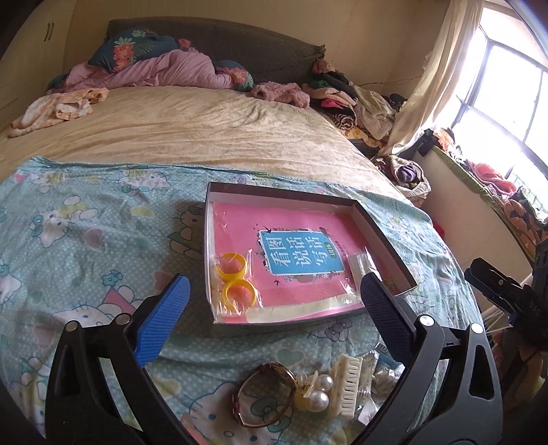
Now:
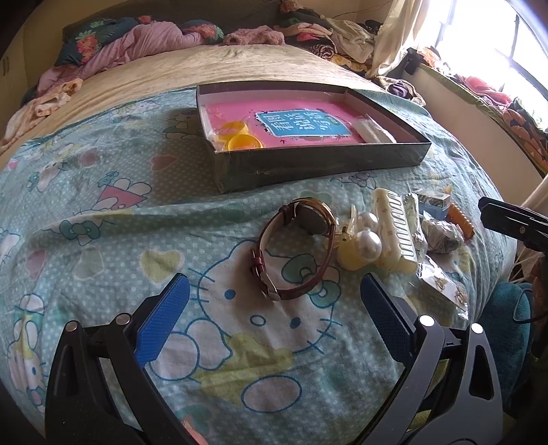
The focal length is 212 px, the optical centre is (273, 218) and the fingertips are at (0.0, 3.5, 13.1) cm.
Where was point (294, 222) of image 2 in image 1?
[267, 372]
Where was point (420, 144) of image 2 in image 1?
[405, 292]
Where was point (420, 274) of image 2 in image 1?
[357, 415]
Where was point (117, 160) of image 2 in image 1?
[122, 257]
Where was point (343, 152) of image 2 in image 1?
[325, 318]
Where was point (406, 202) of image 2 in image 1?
[367, 358]
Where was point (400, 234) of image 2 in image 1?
[346, 395]
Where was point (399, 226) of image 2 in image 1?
[348, 388]
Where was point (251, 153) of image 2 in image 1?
[242, 325]
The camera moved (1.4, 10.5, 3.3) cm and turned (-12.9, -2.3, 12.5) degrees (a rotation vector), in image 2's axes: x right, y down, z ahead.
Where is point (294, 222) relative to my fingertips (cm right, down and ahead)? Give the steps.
In image 1: (267, 372)
Lens distortion: too large to triangulate
Depth ≈ 16.3 cm
Right of the camera = (x - centre x) · depth / focal length = (294 - 273) · 16.3 / 212 = 1.6 cm
Down from the camera = (y - centre y) · depth / focal length = (222 - 218) · 16.3 / 212 = 0.3 cm
From the fingertips = (right, down, depth) - fingertips = (1.6, 0.3, 16.3) - (0.0, 3.5, 13.1) = (1.6, -3.2, 3.2) cm
Is that point where the fingertips would close? no
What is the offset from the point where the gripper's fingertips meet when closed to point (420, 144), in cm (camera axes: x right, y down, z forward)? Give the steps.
In image 1: (405, 292)
Lens distortion: too large to triangulate
Depth ≈ 22.0 cm
Right of the camera ≈ 19.7 cm
Down from the camera ≈ -9.9 cm
From the fingertips = (right, down, depth) - fingertips = (19.7, -9.9, 22.0) - (0.0, 3.5, 13.1) = (19.7, -13.4, 8.9) cm
Is that point where the fingertips would close? no
